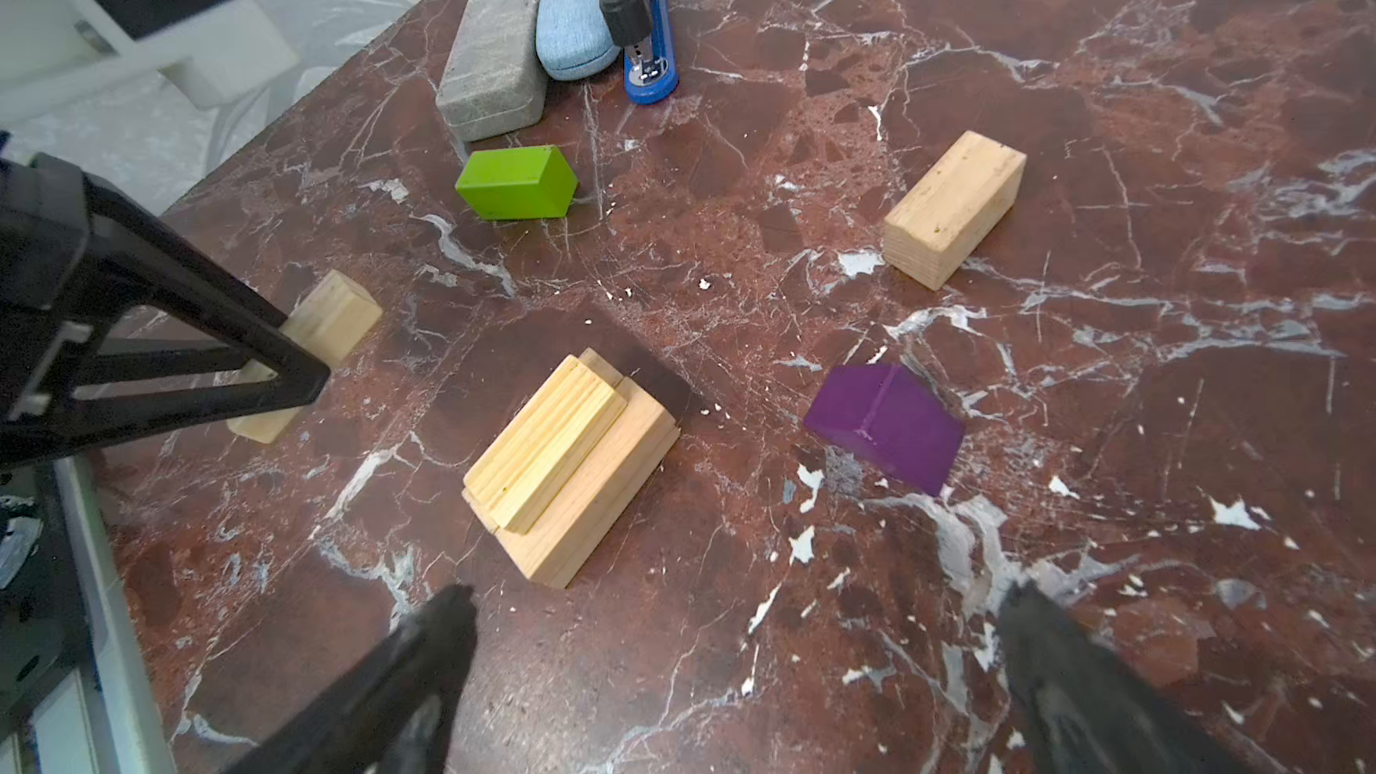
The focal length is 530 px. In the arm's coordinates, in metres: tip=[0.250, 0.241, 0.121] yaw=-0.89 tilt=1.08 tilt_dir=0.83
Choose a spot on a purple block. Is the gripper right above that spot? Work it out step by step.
Purple block: pixel (887, 425)
Spot straight below the gripper: (810, 648)
Offset right in the picture ~ 0.037 m
Offset up in the picture ~ 0.063 m
Picture right, in the arm's axes = (cos(yaw), sin(yaw)) = (cos(-0.89), sin(-0.89)) = (0.629, -0.777)
Picture up, in the arm's axes = (-sin(yaw), cos(yaw)) = (0.777, 0.629)
Move = offset right * picture right + offset up * picture up = 0.037 * (0.629, -0.777) + 0.063 * (0.777, 0.629) = (0.072, 0.011) m
New position = tip + move = (0.250, 0.241) + (0.072, 0.011) = (0.322, 0.252) m
Length of the move = sqrt(0.072**2 + 0.011**2) = 0.073 m
Lined up (within 0.02 m)? 0.073 >= 0.02, so no
